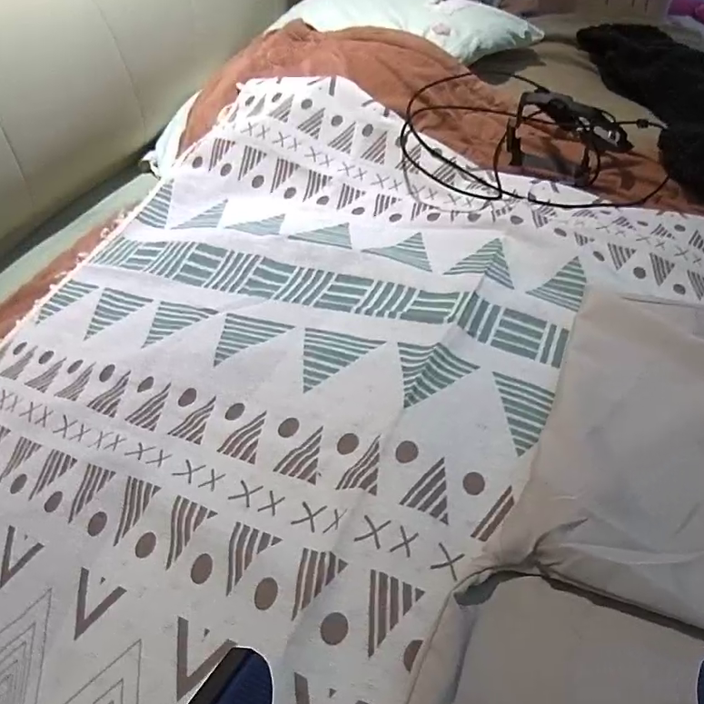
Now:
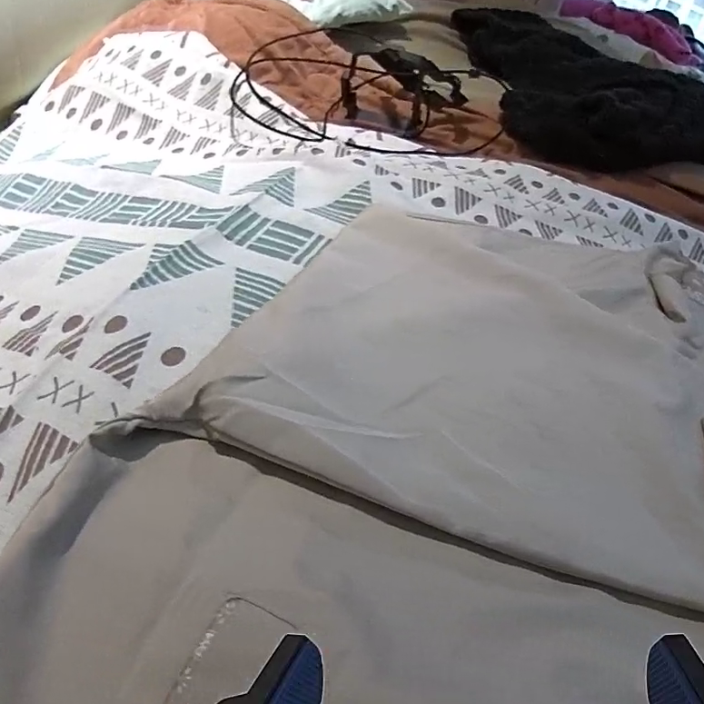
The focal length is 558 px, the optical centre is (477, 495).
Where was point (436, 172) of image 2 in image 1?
[627, 235]
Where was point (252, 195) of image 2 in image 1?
[474, 278]
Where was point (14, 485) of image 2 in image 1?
[371, 639]
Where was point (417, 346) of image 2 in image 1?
[682, 461]
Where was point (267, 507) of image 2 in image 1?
[612, 639]
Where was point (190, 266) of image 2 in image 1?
[450, 374]
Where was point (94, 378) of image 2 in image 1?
[410, 517]
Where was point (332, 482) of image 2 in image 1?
[657, 612]
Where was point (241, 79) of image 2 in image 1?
[406, 130]
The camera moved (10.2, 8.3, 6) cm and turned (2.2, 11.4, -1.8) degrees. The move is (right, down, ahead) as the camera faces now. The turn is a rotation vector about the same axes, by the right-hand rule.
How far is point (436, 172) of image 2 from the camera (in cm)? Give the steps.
Match in image 1: (627, 235)
Lens distortion: too large to triangulate
Depth by eye: about 51.2 cm
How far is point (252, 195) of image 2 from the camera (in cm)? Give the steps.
Match in image 1: (474, 278)
Lens distortion: too large to triangulate
Depth by eye: about 39.8 cm
